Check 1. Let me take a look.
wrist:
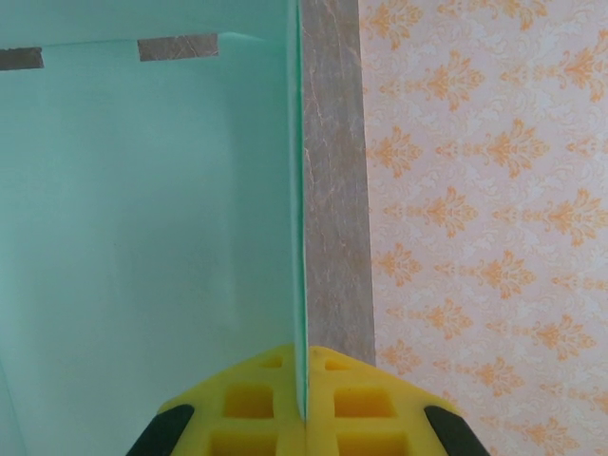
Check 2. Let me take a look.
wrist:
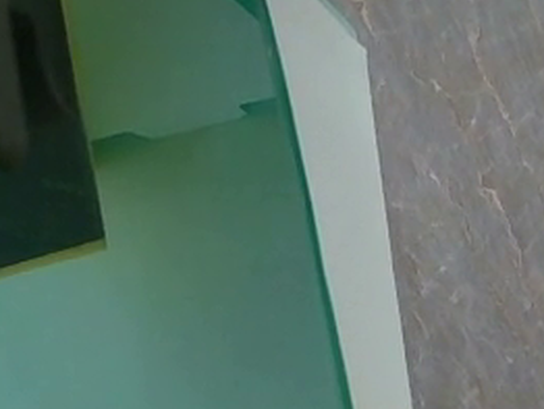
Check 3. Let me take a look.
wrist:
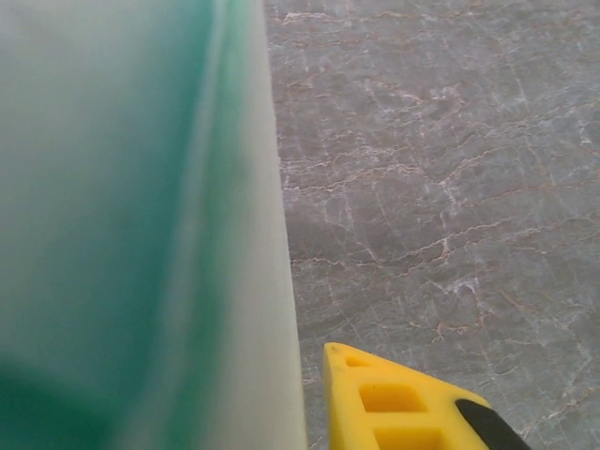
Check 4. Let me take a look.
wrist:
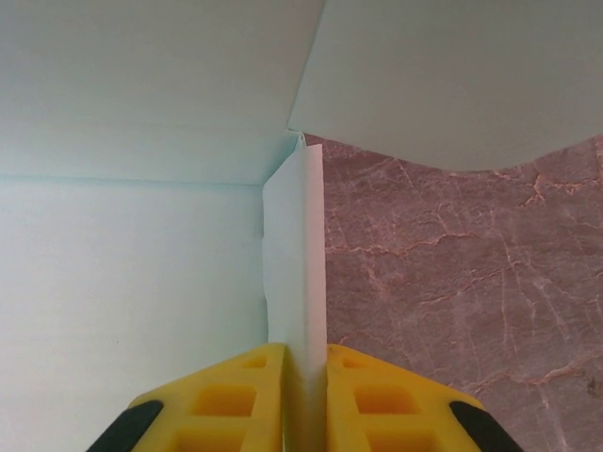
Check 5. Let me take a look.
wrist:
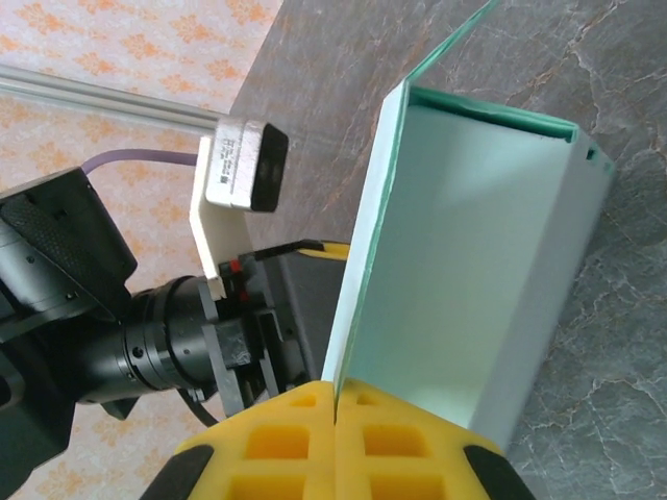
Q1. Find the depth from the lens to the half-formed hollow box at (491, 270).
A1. 9.8 cm

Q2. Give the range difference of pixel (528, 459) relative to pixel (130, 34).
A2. -41.4 cm

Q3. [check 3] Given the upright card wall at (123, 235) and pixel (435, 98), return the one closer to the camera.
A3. the upright card wall at (123, 235)

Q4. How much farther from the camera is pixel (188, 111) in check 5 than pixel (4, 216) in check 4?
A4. 66.0 cm

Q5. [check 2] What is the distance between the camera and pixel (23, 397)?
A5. 14.8 cm

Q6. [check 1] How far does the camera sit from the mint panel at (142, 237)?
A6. 17.0 cm

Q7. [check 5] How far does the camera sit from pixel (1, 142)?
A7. 64.1 cm

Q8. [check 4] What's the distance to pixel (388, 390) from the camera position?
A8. 7.2 cm

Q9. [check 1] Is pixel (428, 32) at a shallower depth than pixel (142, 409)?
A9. no

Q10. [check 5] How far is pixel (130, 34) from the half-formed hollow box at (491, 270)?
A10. 68.1 cm

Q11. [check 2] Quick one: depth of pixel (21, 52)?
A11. 7.2 cm

